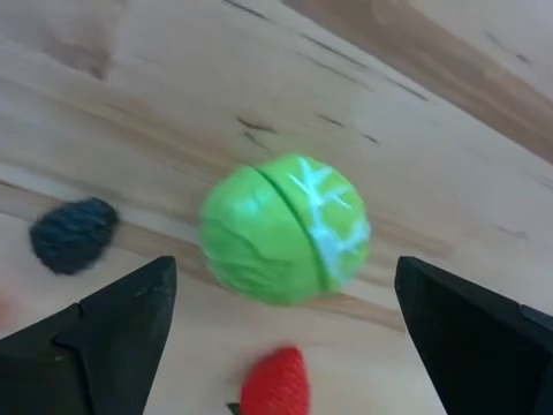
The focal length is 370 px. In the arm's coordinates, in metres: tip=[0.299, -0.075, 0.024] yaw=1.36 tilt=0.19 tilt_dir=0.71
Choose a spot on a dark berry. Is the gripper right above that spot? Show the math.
Dark berry: pixel (75, 235)
Spot straight below the gripper: (295, 275)
Offset right in the picture ≈ -0.066 m
Offset up in the picture ≈ 0.007 m
Picture right, in the arm's axes = (cos(yaw), sin(yaw)) = (cos(1.36), sin(1.36)) = (0.209, 0.978)
Picture up, in the arm's axes = (-sin(yaw), cos(yaw)) = (-0.978, 0.209)
Move = offset right · picture right + offset up · picture up = -0.066 · (0.209, 0.978) + 0.007 · (-0.978, 0.209) = (-0.021, -0.063) m
New position = tip + move = (0.299, -0.075) + (-0.021, -0.063) = (0.278, -0.138) m
Distance to move = √((-0.021)² + (-0.063)²) = 0.066 m
Lined up (within 0.02 m)? 0.066 ≥ 0.02, so no
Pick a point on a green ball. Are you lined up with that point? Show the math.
Green ball: pixel (283, 228)
Spot straight below the gripper: (295, 275)
Offset right in the picture ≈ -0.003 m
Offset up in the picture ≈ 0.016 m
Picture right, in the arm's axes = (cos(yaw), sin(yaw)) = (cos(1.36), sin(1.36)) = (0.209, 0.978)
Picture up, in the arm's axes = (-sin(yaw), cos(yaw)) = (-0.978, 0.209)
Move = offset right · picture right + offset up · picture up = -0.003 · (0.209, 0.978) + 0.016 · (-0.978, 0.209) = (-0.016, 0.000) m
New position = tip + move = (0.299, -0.075) + (-0.016, 0.000) = (0.283, -0.075) m
Distance to move = √((-0.016)² + 0.000²) = 0.016 m
Lined up (within 0.02 m)? 0.016 < 0.02, so yes
